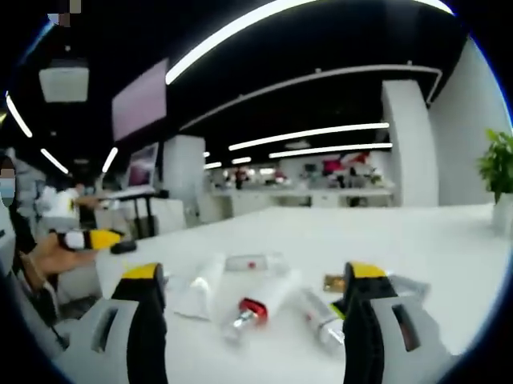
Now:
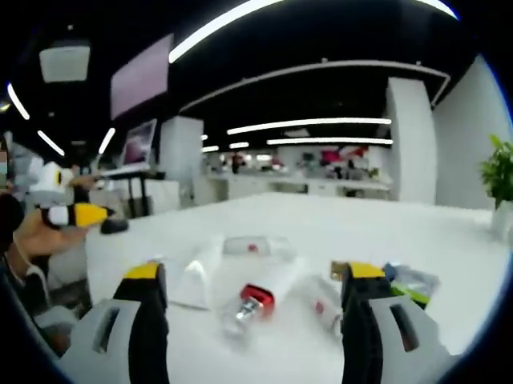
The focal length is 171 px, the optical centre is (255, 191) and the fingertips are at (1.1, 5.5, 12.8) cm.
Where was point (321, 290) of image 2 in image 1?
[309, 302]
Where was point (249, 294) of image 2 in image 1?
[246, 306]
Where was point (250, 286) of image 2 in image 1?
[247, 300]
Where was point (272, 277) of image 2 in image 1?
[266, 290]
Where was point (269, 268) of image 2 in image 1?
[265, 281]
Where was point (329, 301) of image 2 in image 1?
[315, 312]
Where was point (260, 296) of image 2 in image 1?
[255, 307]
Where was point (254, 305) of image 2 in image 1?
[250, 315]
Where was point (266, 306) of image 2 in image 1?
[260, 317]
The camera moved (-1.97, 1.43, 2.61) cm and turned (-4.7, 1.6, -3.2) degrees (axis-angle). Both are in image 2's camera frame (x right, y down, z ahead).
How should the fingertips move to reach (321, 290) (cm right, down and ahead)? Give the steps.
Same point in image 1: (309, 302)
Lens distortion: too large to triangulate
Depth ≈ 16.3 cm
Right of the camera ≈ 7.7 cm
Down from the camera ≈ 11.4 cm
From the fingertips = (right, down, depth) - fingertips = (7.7, 11.4, 16.3) - (1.1, 5.5, 12.8) = (6.6, 5.9, 3.5) cm
Is that point where the fingertips would close? no
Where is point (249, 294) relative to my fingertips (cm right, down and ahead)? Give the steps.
Same point in image 1: (246, 306)
Lens distortion: too large to triangulate
Depth ≈ 15.9 cm
Right of the camera ≈ -0.6 cm
Down from the camera ≈ 11.1 cm
From the fingertips = (right, down, depth) - fingertips = (-0.6, 11.1, 15.9) - (1.1, 5.5, 12.8) = (-1.7, 5.6, 3.1) cm
Is that point where the fingertips would close? no
